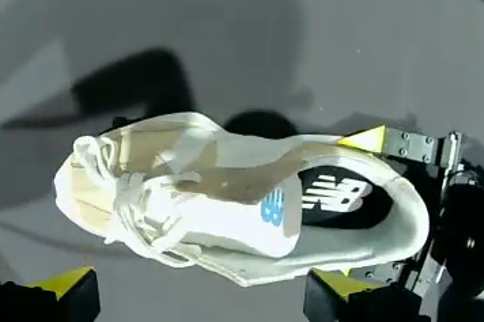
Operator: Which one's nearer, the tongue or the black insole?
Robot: the tongue
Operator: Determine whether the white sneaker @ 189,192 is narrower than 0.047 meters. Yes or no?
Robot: no
